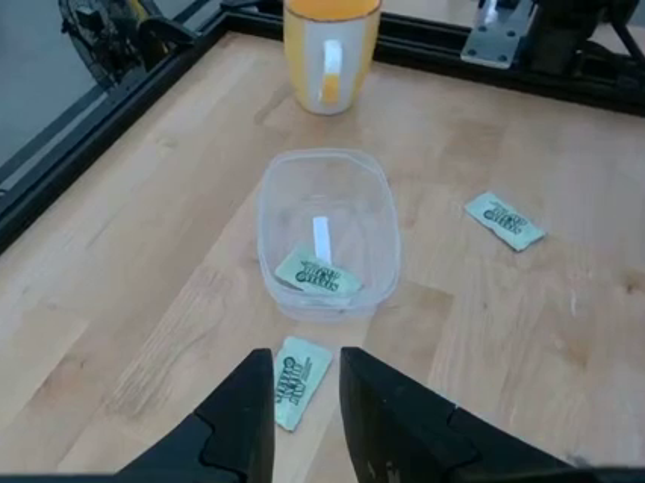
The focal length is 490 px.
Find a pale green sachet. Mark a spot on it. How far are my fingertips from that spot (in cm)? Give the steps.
Where the fingertips would meet: at (302, 362), depth: about 11.0 cm
Pale green sachet: at (489, 211), depth: about 40.5 cm
Forward = object depth - fingertip depth = 40.5 - 11.0 = 29.5 cm
Right of the fingertips: about 18.3 cm
Down from the fingertips: about -7.4 cm
Total distance = sqrt(forward^2 + right^2 + down^2) = sqrt(29.5^2 + 18.3^2 + (-7.4)^2) = 35.5 cm
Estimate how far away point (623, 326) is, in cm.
33.6
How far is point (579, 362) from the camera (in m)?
0.323
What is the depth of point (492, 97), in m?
0.497
